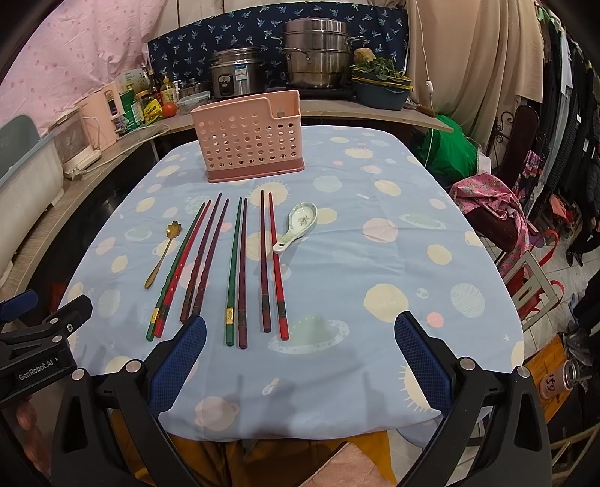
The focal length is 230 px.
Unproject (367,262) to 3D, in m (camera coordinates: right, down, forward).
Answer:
(0.076, 0.012, 0.261)

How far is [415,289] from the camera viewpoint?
0.232 meters

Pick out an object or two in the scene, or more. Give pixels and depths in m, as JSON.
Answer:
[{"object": "white ceramic spoon", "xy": [298, 225], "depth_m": 0.307}, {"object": "gold flower spoon", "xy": [173, 230], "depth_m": 0.311}, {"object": "pink perforated utensil holder", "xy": [250, 141], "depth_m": 0.355}]

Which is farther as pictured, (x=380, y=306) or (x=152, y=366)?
(x=380, y=306)

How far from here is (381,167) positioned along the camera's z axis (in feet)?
1.373

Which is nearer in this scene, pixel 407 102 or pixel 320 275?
pixel 320 275

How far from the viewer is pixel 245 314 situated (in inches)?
8.68

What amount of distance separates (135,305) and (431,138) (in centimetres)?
108.7

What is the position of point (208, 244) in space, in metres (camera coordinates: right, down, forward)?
(-0.125, -0.010, 0.294)

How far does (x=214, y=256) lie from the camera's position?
0.915 feet

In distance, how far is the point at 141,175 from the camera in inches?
27.93

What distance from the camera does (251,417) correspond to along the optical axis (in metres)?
0.154

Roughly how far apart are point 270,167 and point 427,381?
1.307 ft

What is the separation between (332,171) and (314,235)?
17.4 centimetres

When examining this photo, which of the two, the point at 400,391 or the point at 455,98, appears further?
the point at 455,98

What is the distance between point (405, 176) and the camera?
39.8cm

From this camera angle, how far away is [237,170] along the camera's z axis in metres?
0.394

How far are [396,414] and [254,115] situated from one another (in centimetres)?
42.7
